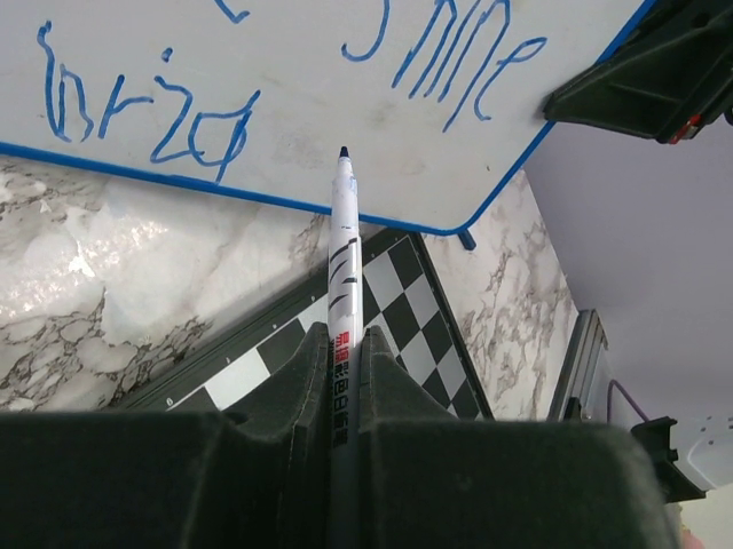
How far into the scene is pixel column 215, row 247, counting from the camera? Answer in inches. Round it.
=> 10
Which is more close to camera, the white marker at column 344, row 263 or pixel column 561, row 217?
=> white marker at column 344, row 263
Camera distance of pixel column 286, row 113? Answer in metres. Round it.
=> 0.21
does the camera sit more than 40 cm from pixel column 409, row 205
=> no
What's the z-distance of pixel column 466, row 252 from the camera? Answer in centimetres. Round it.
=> 49
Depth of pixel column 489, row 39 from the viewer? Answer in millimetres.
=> 209
